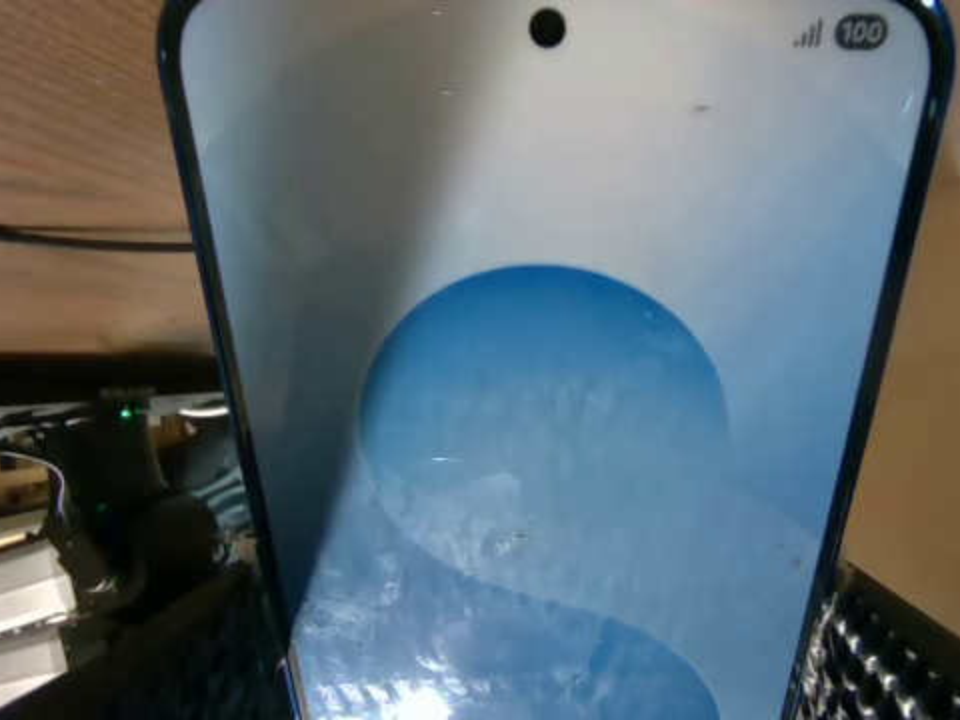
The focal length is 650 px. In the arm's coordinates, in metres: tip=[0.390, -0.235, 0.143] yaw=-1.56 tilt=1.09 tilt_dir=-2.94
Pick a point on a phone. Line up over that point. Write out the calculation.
Phone: pixel (545, 401)
Where the gripper would land: (542, 590)
Offset right in the image ≈ 0.009 m
Offset up in the image ≈ 0.024 m
Image right, in the arm's axes = (cos(yaw), sin(yaw)) = (cos(-1.56), sin(-1.56)) = (0.011, -1.000)
Image up, in the arm's axes = (-sin(yaw), cos(yaw)) = (1.000, 0.011)
Move = offset right * image right + offset up * image up = 0.009 * (0.011, -1.000) + 0.024 * (1.000, 0.011) = (0.024, -0.009) m
Goal = tip + move = (0.390, -0.235) + (0.024, -0.009) = (0.414, -0.244) m
Distance to move = sqrt(0.024^2 + (-0.009)^2) = 0.026 m
Lined up before moving (within 0.02 m)? 0.026 >= 0.02, so no
